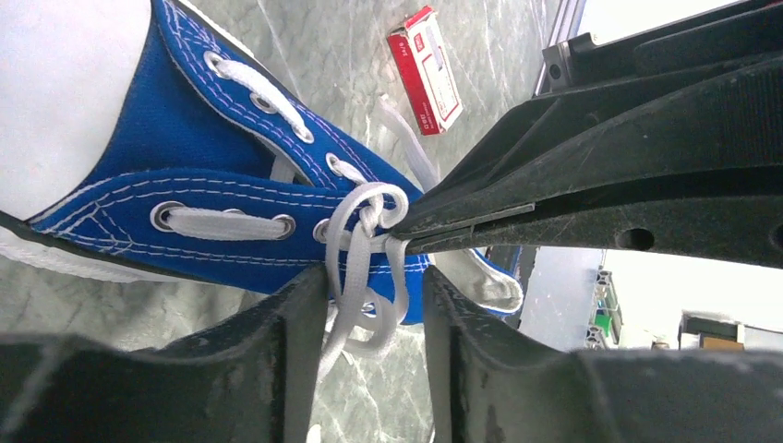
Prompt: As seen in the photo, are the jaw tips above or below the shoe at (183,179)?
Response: below

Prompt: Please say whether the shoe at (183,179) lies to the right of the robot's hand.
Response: no

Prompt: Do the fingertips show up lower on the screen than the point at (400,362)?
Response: no

